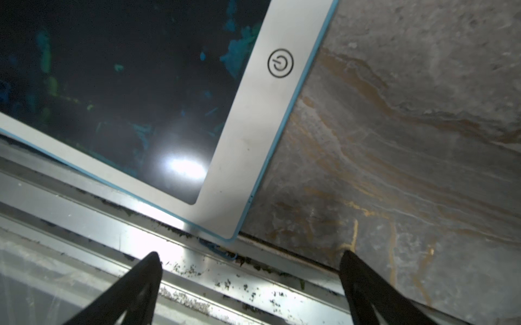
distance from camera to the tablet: 10.2 cm.
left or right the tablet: Left.
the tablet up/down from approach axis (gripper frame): Up by 7.4 cm.
